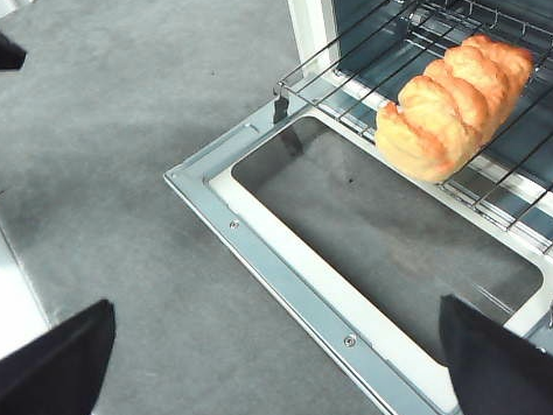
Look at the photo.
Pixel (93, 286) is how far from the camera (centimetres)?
42.7

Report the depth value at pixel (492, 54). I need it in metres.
0.319

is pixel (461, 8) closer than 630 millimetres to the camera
Yes

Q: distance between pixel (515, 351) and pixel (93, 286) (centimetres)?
38.4

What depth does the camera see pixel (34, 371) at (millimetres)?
89

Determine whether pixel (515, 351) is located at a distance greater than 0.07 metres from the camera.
Yes

